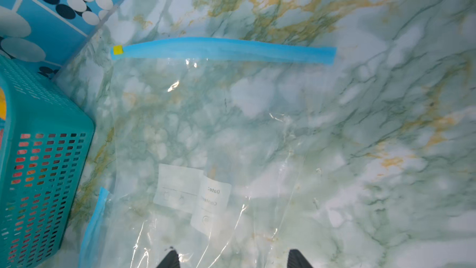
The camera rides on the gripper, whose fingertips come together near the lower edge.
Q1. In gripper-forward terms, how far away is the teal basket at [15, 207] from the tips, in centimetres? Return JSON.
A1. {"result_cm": 12.6}

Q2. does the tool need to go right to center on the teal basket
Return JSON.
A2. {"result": false}

